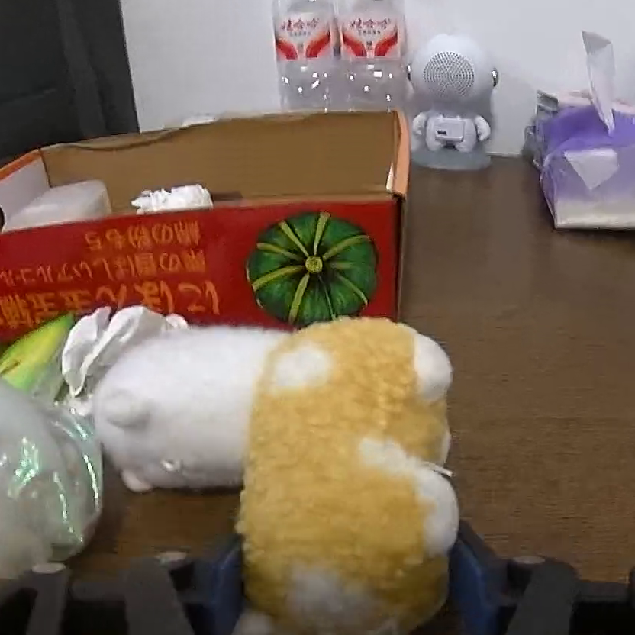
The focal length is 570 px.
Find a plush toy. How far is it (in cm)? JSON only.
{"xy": [347, 525], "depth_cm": 11.2}
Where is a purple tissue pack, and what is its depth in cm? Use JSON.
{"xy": [601, 178], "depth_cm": 33.6}
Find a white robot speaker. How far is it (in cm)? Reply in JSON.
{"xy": [453, 78], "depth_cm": 44.9}
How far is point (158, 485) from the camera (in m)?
0.192
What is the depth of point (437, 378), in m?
0.140
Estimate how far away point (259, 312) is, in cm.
26.2
